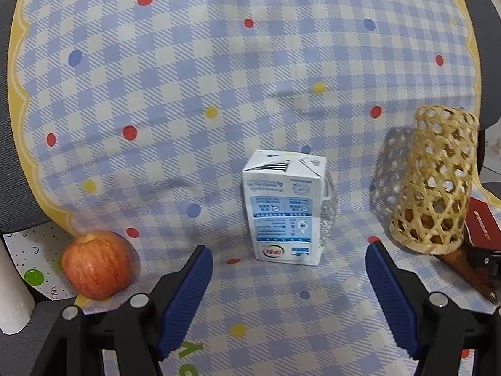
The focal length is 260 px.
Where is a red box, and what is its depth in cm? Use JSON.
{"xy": [486, 226], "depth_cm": 24.9}
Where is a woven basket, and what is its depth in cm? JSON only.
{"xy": [436, 179], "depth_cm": 21.1}
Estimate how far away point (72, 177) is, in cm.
17.7
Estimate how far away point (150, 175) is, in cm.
20.8
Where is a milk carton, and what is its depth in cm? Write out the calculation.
Position in the image: (284, 209)
Edges: (244, 206), (333, 210)
Apparent size = √((333 − 244)² + (210 − 206)²) = 89 px
Actual size ≈ 7.9 cm
Depth = focal length × actual size ÷ apparent size = 260 × 7.9 ÷ 89 = 23.1 cm
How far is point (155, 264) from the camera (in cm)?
26.1
